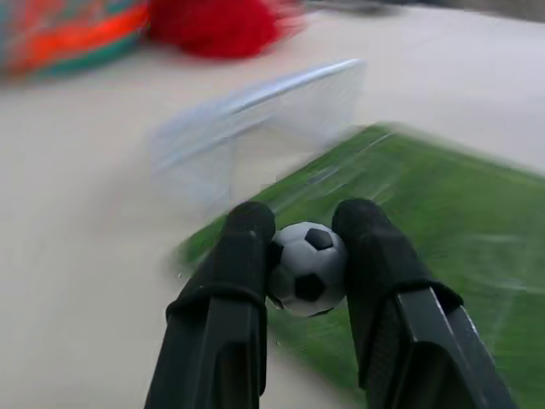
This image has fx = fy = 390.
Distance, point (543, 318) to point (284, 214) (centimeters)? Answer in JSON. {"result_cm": 11.7}
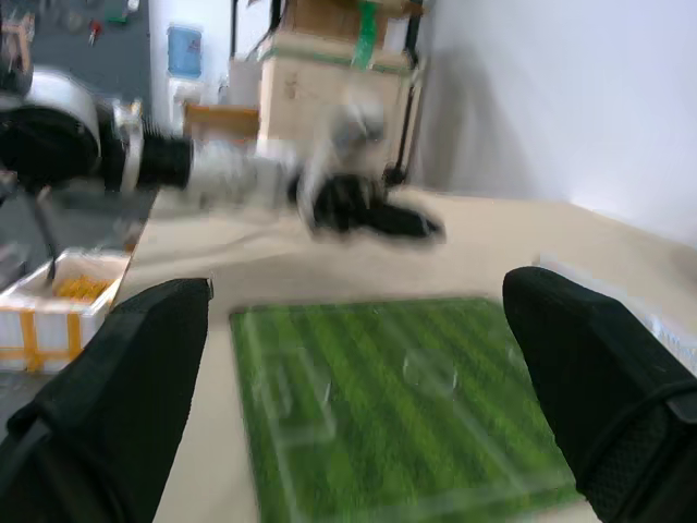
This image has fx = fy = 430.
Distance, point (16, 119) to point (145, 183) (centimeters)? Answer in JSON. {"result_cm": 9.4}
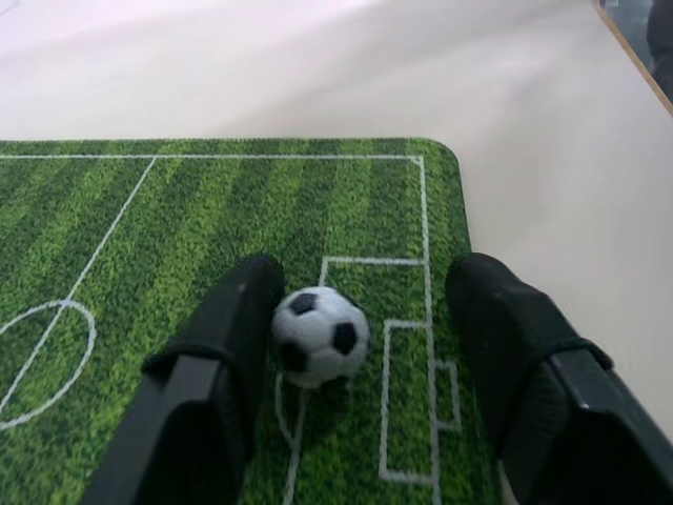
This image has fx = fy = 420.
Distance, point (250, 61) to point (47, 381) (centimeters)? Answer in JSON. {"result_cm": 19.7}
